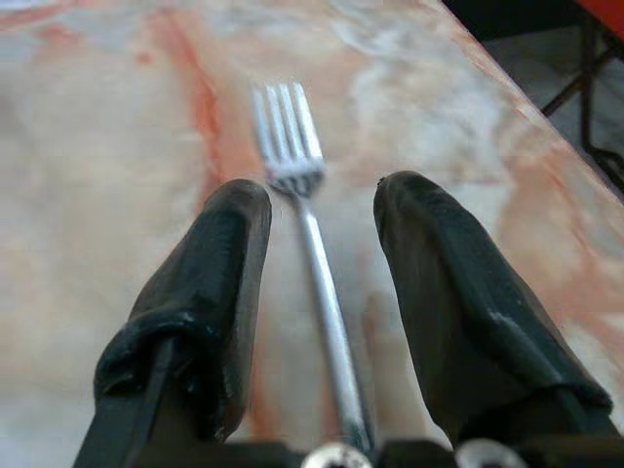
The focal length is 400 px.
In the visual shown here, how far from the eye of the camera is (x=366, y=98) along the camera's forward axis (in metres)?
0.18

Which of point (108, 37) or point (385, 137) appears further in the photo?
point (108, 37)

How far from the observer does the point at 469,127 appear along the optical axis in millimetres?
171

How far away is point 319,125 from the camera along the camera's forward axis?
169 millimetres

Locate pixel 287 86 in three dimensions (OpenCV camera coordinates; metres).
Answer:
(-0.011, -0.069, 0.187)

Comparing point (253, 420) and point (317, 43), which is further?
point (317, 43)

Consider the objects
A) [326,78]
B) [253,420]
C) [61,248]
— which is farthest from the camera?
[326,78]

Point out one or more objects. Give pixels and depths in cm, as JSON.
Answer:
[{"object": "fork", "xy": [293, 147], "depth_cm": 16.1}]

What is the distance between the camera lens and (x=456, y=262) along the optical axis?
0.06 metres

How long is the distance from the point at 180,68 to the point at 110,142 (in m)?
0.06

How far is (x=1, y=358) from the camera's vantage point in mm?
117

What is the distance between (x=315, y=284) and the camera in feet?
0.40

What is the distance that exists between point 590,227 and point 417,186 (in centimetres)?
9.1

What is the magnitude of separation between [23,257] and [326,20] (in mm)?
191

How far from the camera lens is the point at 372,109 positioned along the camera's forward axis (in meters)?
0.18

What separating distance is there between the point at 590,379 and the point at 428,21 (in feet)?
0.71

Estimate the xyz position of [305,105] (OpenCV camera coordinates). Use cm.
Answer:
(-0.2, -5.6, 17.7)

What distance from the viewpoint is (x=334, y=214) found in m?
0.14
